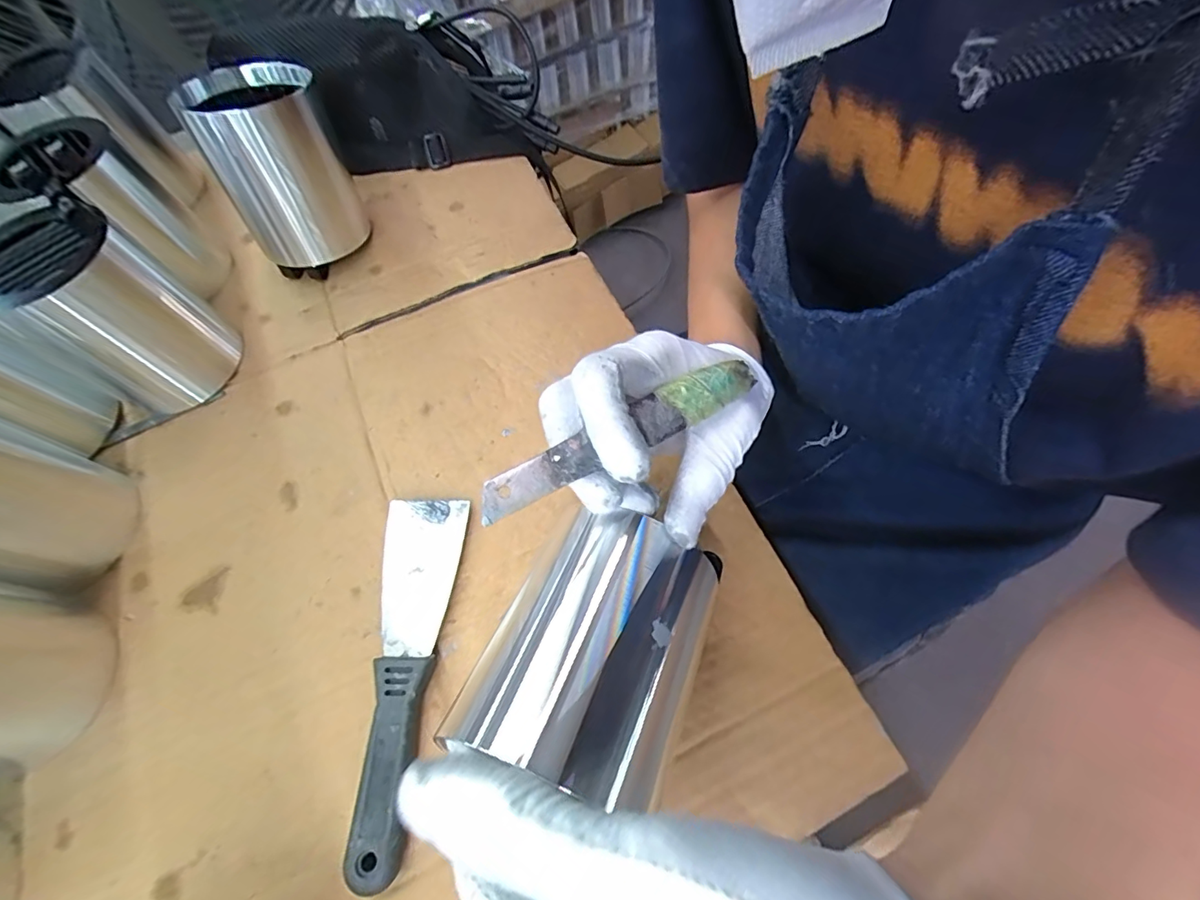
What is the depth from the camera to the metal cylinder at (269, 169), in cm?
38.6
